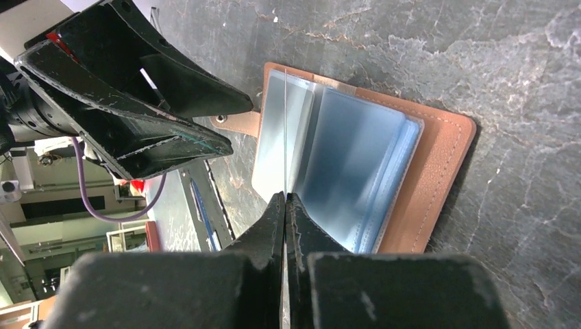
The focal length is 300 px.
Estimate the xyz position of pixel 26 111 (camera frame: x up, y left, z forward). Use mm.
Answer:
(40, 195, 217)

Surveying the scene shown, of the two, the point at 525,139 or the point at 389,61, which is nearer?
the point at 525,139

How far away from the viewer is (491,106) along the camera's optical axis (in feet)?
0.338

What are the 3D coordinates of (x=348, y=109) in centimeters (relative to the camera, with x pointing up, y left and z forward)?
(2.8, -3.0, 14.9)

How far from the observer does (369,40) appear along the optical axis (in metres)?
0.146

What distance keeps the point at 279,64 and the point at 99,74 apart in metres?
0.125

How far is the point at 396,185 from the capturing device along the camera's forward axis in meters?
0.128

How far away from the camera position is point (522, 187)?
97mm

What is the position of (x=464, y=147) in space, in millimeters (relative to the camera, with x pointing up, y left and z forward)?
(7, -65, 109)

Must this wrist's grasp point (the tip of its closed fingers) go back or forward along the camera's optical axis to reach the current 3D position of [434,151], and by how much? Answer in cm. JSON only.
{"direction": "back", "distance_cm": 3.0}

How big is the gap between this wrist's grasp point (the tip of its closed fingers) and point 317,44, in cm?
9.8

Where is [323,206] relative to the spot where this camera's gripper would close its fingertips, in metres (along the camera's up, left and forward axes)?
(-0.007, -0.021, 0.019)

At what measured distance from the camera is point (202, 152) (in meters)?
0.207

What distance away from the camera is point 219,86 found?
0.751 feet

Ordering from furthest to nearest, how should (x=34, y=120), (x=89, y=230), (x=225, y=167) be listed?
(x=89, y=230) → (x=225, y=167) → (x=34, y=120)

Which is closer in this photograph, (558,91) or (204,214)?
(558,91)

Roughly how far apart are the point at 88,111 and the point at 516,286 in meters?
0.234

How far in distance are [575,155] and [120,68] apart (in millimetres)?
254

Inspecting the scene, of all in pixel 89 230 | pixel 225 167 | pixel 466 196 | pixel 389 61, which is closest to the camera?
pixel 466 196

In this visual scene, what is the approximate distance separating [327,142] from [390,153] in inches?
1.72

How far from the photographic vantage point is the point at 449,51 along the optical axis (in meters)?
0.114

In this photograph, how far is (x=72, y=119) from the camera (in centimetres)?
17.7

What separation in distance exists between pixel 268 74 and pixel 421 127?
5.67 inches

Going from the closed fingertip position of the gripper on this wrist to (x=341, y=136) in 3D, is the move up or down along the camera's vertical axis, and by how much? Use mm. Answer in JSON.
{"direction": "up", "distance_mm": 32}

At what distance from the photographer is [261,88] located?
246mm

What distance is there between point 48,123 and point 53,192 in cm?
635.2

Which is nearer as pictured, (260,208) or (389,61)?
(389,61)
